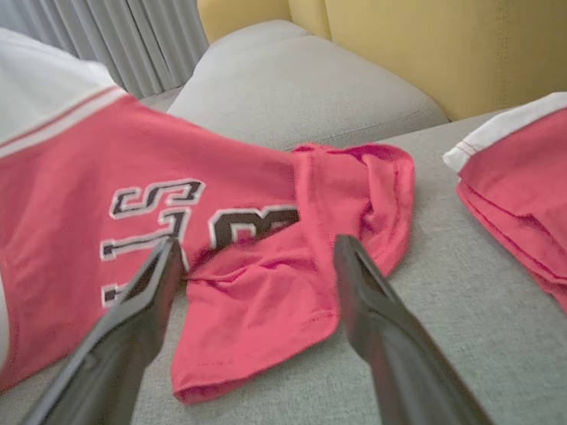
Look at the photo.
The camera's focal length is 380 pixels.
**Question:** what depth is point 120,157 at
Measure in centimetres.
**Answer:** 27.4 cm.

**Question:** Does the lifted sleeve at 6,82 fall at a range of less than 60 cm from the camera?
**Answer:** Yes.

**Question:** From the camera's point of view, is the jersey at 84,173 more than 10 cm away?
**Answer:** Yes.

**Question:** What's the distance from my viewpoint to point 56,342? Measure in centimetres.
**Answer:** 22.5 cm.

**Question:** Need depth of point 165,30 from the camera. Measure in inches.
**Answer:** 128.3 in.

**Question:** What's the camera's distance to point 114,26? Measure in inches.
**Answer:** 125.7 in.

